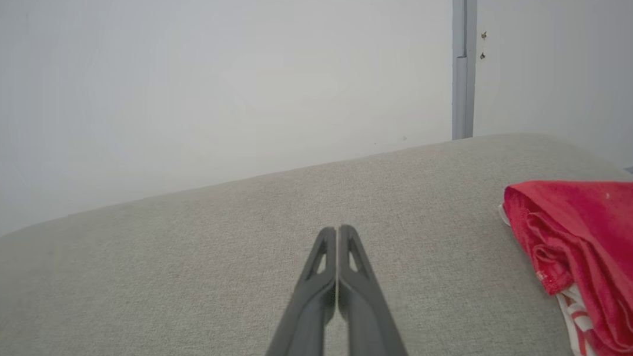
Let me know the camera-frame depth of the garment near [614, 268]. It's roughly 13.7 cm from the lens.
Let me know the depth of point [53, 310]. It's roughly 30.1 cm from the lens.
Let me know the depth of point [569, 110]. It's roughly 62.3 cm from the lens.
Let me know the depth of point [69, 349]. It's roughly 25.2 cm from the lens.
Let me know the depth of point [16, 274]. It's roughly 39.6 cm from the lens.
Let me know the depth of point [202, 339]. It's roughly 22.8 cm from the lens.
